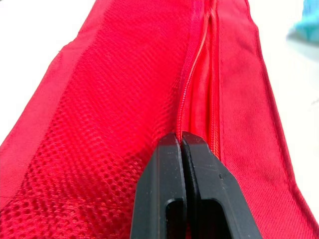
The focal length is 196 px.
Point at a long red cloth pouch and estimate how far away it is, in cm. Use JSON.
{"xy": [90, 114], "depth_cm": 12.0}
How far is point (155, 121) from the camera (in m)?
0.111
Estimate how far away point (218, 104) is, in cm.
11.9
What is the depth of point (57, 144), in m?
0.112
